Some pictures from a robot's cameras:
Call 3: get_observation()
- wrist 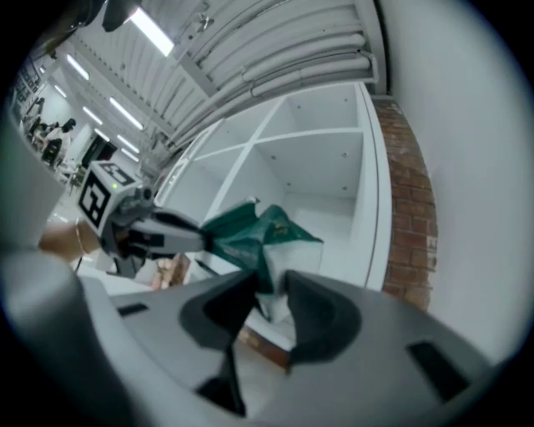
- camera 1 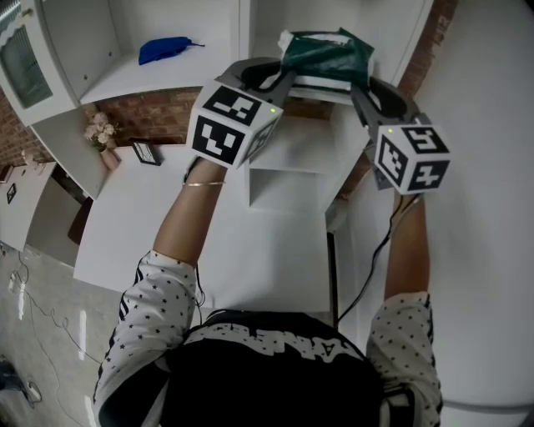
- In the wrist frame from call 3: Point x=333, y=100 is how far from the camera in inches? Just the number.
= 13.3
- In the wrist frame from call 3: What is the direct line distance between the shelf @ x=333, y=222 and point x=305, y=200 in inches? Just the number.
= 5.1
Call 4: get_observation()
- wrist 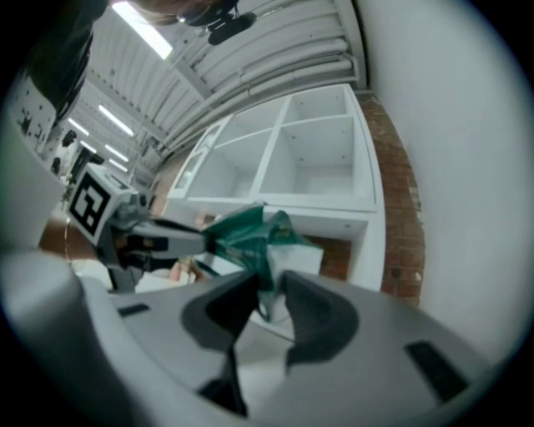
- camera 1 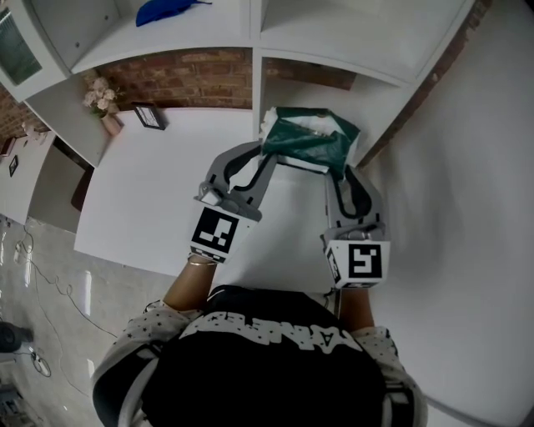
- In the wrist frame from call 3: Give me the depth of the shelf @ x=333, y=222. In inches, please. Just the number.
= 14.5
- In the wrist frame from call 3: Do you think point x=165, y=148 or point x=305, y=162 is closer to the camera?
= point x=305, y=162
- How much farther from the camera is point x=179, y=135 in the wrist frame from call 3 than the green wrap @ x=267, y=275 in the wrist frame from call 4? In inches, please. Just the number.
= 74.4
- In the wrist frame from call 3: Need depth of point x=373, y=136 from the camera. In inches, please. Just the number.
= 6.3
